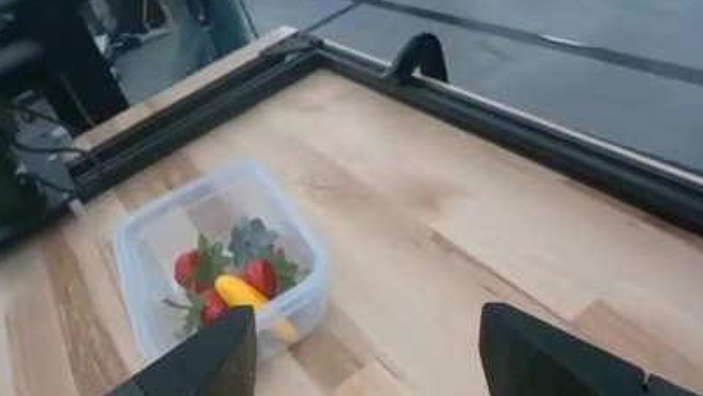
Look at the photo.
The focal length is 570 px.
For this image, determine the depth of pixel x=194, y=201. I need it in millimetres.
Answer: About 448 millimetres
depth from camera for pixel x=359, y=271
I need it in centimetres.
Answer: About 38.8 centimetres
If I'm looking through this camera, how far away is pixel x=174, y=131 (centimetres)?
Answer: About 60.5 centimetres
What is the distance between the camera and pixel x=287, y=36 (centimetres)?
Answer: About 75.0 centimetres
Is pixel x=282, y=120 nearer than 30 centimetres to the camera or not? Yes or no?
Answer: No
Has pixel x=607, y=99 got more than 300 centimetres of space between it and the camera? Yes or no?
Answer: No
